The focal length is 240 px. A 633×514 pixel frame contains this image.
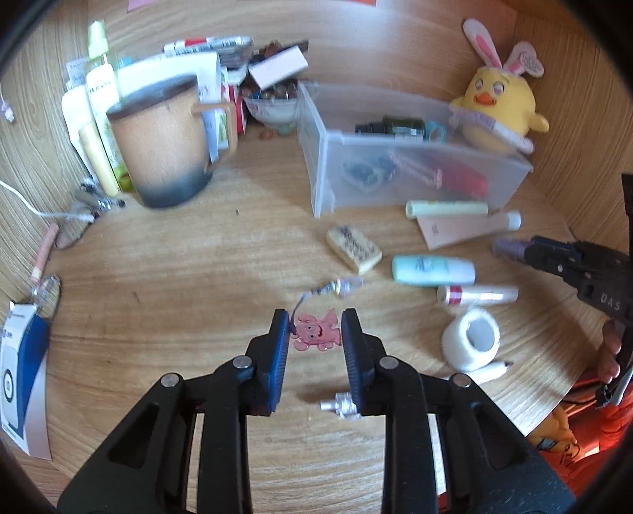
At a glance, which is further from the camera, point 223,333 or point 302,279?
point 302,279

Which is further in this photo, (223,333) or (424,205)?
(424,205)

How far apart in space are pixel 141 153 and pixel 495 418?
0.258m

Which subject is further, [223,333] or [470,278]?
[470,278]

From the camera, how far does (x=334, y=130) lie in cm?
30.1

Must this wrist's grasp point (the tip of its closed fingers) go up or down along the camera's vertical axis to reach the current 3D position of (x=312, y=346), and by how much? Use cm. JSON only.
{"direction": "down", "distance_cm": 2.1}

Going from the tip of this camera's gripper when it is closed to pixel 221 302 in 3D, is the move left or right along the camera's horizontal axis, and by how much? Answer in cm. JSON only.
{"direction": "left", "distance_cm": 6.5}

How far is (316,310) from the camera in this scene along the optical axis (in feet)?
0.522

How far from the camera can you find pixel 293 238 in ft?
0.639

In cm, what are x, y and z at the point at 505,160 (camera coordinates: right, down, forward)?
(19.4, -9.8, 17.8)

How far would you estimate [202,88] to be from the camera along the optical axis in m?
0.183

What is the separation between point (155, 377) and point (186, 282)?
75 millimetres

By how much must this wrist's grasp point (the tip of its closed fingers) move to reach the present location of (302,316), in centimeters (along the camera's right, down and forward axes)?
(-0.7, -0.1, 0.2)

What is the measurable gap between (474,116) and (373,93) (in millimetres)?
187

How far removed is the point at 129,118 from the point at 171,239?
112mm

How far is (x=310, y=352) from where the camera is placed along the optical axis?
0.465 ft

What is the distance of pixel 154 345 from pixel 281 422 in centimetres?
9.9

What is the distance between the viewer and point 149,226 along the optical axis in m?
0.195

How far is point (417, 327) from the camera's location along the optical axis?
15.4 cm

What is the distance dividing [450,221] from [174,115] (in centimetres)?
26.2

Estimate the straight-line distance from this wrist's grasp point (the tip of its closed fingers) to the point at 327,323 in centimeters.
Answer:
0.7

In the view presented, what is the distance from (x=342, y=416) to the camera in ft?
0.381

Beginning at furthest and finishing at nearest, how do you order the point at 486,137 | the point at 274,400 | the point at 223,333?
1. the point at 486,137
2. the point at 223,333
3. the point at 274,400

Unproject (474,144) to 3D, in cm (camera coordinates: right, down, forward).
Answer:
(23.5, -16.8, 27.9)

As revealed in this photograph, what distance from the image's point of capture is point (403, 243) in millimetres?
199

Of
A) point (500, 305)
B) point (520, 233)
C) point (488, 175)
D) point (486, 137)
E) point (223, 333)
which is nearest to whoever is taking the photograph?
point (223, 333)

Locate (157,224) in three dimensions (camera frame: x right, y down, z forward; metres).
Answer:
(-0.153, -0.031, 0.196)
